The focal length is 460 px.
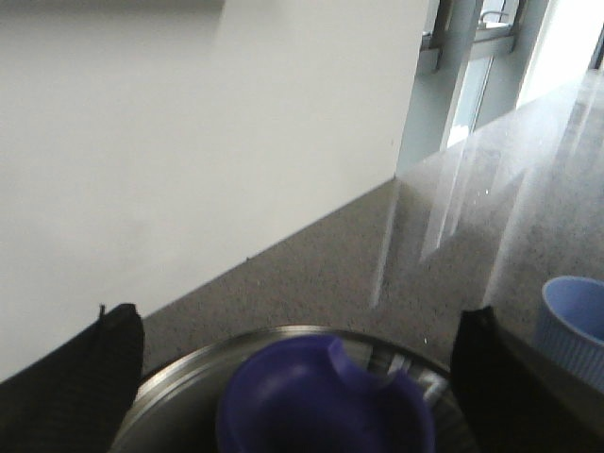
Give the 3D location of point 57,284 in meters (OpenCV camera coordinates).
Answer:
(-0.189, 0.059, 0.363)

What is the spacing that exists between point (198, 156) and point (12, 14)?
182 mm

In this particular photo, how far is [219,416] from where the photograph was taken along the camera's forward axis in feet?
0.455

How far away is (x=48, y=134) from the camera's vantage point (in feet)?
1.038

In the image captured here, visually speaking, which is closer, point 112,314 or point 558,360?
point 112,314

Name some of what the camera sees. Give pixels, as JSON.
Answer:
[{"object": "pale blue container", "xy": [578, 326]}]

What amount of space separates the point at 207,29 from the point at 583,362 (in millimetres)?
381

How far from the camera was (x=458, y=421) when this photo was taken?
202 mm

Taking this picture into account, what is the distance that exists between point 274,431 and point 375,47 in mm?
542

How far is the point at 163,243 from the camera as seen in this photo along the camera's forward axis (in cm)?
43.0

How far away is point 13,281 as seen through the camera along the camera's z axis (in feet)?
1.102

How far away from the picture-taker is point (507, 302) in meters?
0.523

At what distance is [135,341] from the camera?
10.3 cm

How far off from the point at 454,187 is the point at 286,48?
0.433 metres

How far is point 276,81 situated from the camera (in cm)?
47.8

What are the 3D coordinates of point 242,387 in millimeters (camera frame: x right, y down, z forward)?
(-19, 56, 146)

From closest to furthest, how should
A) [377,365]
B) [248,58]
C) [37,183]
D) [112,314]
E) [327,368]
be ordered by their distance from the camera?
[112,314] < [327,368] < [377,365] < [37,183] < [248,58]

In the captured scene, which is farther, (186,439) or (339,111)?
(339,111)
